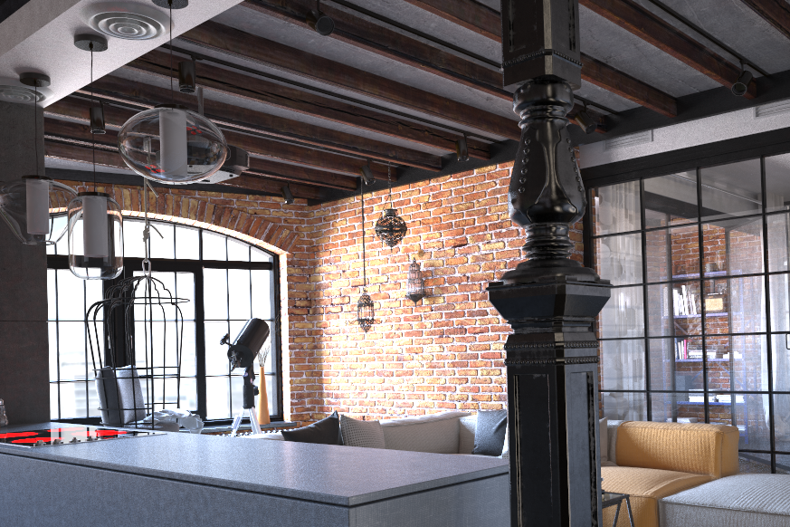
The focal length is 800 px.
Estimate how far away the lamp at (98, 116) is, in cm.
485.9
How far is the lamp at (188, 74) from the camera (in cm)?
418.7
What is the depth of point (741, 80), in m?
4.439
